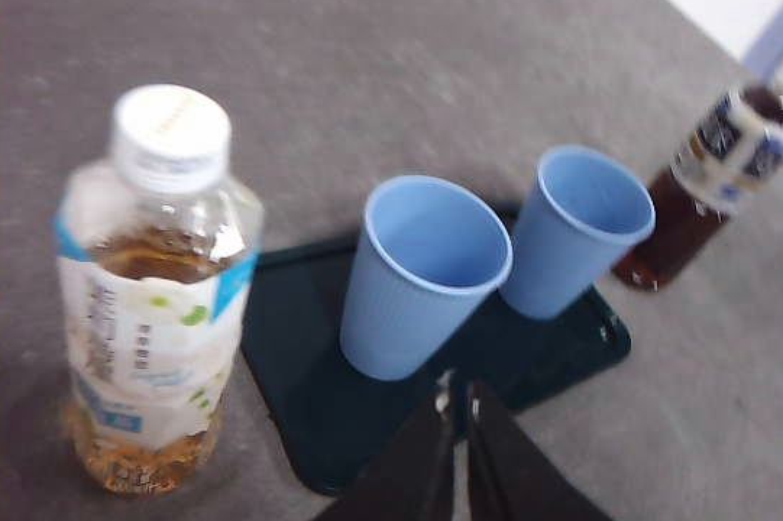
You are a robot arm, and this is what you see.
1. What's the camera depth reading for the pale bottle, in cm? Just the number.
20.6
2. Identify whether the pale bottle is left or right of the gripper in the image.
left
